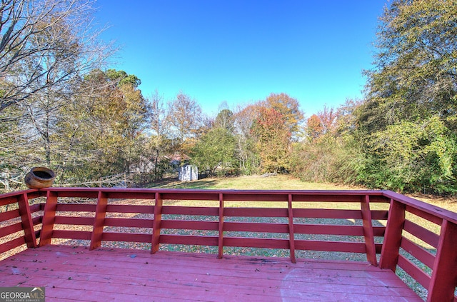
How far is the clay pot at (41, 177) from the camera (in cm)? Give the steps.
Edges: (24, 177), (55, 177)
Physical span: about 34.6 cm
Span in the image = 55 - 24 = 31 px
Focal length: about 180 px
Distance = focal length * physical span / span in the image = 180 * 34.6 / 31 = 200.9 cm
